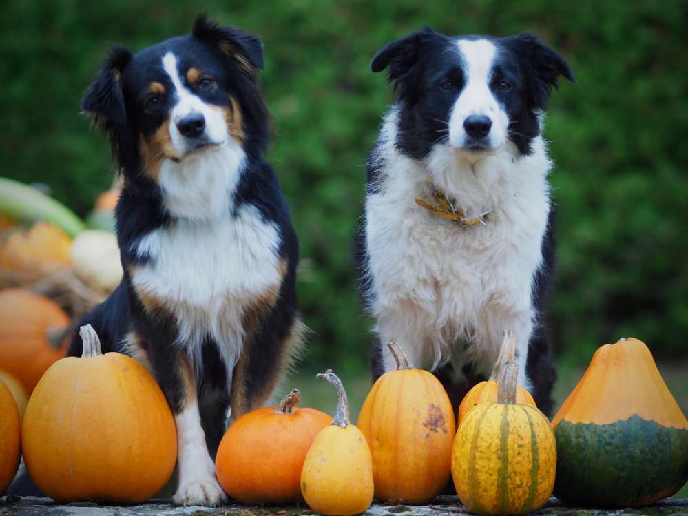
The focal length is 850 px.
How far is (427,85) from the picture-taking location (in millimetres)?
3338

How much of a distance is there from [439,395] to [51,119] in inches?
184

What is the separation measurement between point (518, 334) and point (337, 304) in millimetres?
3326

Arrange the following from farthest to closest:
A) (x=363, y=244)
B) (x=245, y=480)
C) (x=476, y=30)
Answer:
(x=476, y=30)
(x=363, y=244)
(x=245, y=480)

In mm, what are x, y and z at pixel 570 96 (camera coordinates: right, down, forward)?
(1711, -1222, 6445)

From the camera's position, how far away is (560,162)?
21.2 ft

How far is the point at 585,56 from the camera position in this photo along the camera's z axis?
6.43 meters

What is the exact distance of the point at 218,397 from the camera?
11.5 ft

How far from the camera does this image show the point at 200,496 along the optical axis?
119 inches

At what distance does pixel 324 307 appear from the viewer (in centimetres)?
666

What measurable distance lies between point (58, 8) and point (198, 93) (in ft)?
12.9

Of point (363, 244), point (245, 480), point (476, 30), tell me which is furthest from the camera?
point (476, 30)

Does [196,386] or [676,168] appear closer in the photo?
[196,386]

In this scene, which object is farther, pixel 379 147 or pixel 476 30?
pixel 476 30

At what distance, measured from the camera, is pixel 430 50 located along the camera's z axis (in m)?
3.41

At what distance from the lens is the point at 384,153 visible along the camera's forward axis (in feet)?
11.8

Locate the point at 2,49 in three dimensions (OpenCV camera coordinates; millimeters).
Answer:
(-2561, -1559, 6398)

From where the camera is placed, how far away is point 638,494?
282 centimetres

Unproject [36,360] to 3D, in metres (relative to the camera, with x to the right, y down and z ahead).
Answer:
(-1.58, 0.53, 4.38)

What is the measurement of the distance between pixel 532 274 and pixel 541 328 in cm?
34

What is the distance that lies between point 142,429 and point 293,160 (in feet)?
12.4

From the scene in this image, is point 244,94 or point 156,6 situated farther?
point 156,6

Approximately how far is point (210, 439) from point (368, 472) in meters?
1.09
